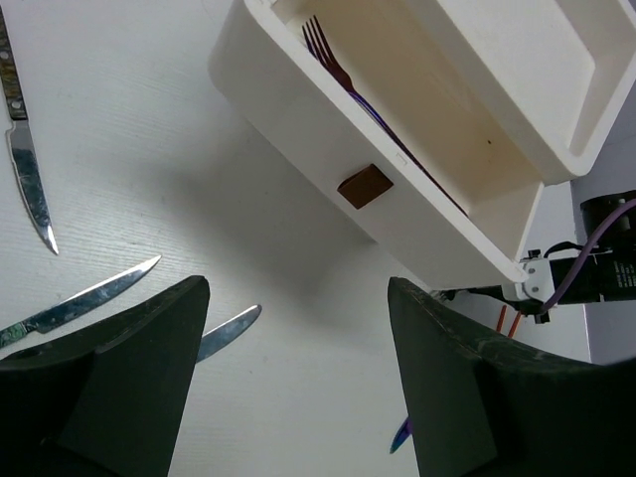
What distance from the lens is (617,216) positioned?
0.42 meters

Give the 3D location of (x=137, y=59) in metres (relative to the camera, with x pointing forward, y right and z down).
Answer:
(0.401, -0.180, -0.190)

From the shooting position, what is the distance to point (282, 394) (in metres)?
0.41

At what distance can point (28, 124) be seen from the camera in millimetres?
339

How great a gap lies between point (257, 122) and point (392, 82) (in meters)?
0.14

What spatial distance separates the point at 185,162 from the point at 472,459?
38.7 centimetres

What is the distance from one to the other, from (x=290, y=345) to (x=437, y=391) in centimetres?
34.1

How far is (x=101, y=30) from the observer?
15.32 inches

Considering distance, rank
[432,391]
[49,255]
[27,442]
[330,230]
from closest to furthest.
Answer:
1. [27,442]
2. [432,391]
3. [49,255]
4. [330,230]

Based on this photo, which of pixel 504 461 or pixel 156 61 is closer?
pixel 504 461

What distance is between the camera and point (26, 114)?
340mm

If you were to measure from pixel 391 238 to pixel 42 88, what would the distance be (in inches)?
13.36

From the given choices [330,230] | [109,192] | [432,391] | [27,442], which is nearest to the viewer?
[27,442]

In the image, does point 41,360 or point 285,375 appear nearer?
point 41,360

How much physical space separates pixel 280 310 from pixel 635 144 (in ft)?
2.72

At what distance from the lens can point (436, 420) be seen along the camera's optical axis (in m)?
0.09

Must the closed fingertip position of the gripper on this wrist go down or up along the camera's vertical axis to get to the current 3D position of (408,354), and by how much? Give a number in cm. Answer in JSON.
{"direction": "down", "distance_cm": 1.8}

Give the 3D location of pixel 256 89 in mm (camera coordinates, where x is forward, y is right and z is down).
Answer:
(249, -34, -97)

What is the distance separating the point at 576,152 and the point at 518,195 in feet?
0.18

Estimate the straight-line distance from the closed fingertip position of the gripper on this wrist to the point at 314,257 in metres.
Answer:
0.31

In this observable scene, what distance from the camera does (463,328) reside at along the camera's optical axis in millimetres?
93

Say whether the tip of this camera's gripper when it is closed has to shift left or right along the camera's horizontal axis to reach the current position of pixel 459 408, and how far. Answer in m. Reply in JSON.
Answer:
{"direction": "right", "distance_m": 0.036}

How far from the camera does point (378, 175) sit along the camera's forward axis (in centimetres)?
24.8

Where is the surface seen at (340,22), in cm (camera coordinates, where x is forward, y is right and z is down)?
(31.8, 2.4, -18.1)

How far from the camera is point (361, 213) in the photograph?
0.957ft

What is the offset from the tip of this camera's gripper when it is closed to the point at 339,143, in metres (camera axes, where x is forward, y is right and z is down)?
(0.098, 0.024, -0.079)

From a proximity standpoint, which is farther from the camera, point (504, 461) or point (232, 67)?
point (232, 67)
